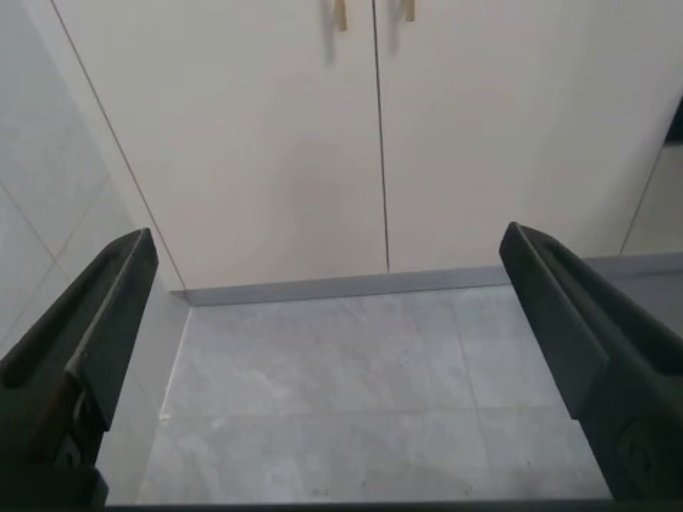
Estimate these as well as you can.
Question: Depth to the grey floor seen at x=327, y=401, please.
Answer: Approx. 860 millimetres.

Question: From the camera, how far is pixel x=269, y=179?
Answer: Approx. 770 millimetres.

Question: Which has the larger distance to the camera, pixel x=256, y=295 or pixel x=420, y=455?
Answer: Pixel x=256, y=295.

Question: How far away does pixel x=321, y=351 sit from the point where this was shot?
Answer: Approx. 947 millimetres.

